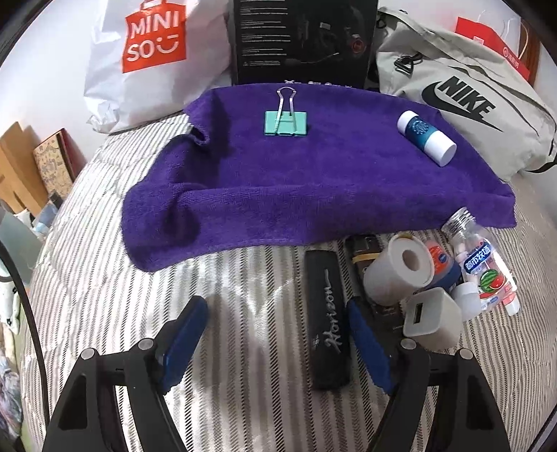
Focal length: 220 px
- lens-to-spot at (315, 111) distance: 25.3cm
- depth separation the spot at (210, 425) to the spot at (182, 124): 17.8cm
- camera proximity the spot at (225, 180) vs the spot at (355, 335): the spot at (355, 335)
- the spot at (333, 150) depth estimate: 19.9cm
- the spot at (315, 111) / the spot at (210, 425) distance: 31.7cm
- estimated 3D distance, the spot at (225, 180) to the spot at (355, 335): 14.1cm
- the spot at (304, 176) depth from viewpoint: 17.5cm
